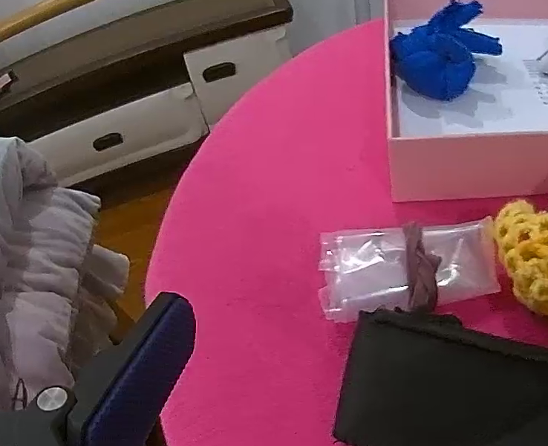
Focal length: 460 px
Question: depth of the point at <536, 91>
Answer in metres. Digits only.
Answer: 0.302

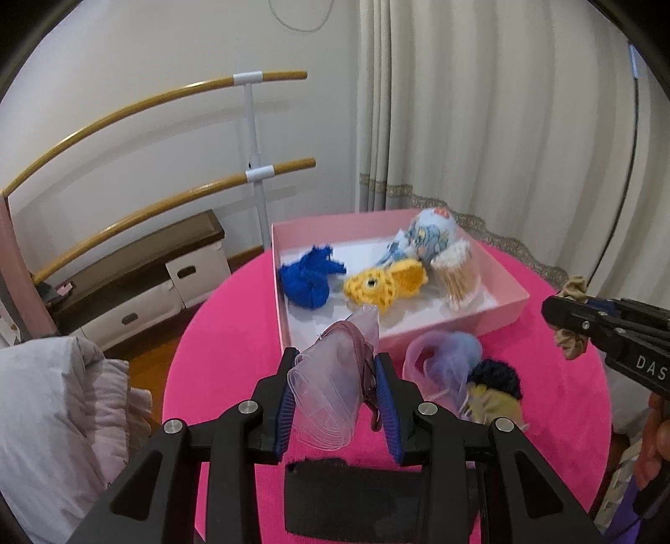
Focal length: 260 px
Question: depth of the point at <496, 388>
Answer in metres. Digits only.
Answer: 0.180

